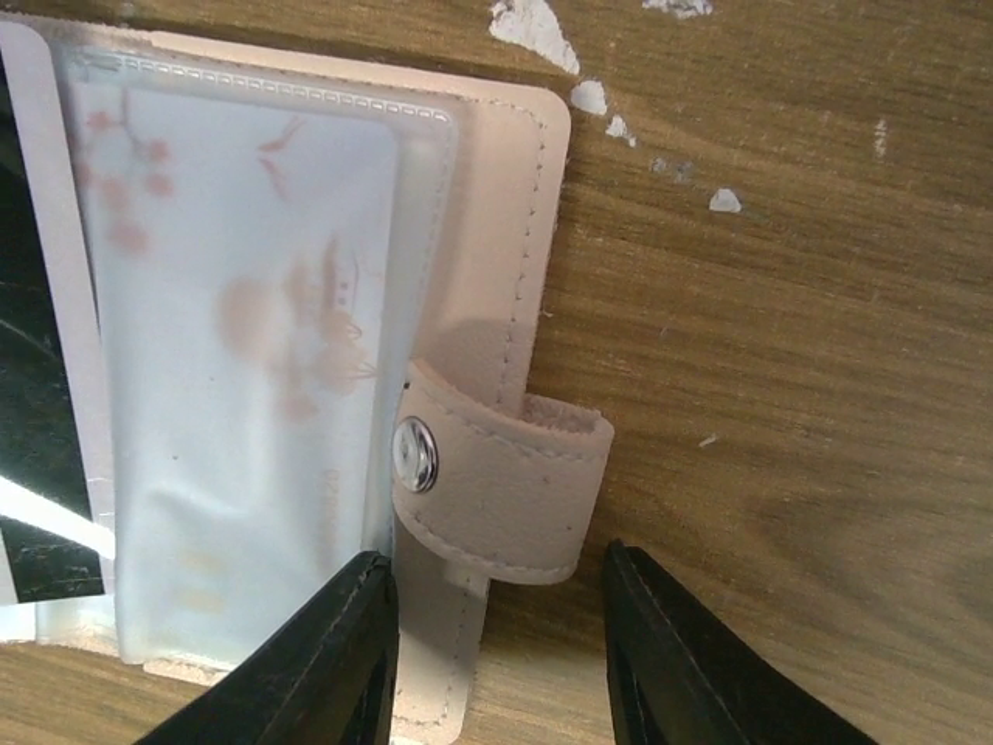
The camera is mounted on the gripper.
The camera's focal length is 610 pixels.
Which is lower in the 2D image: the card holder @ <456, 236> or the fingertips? the fingertips
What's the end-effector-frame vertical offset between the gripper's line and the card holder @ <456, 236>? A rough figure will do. up 0.05 metres
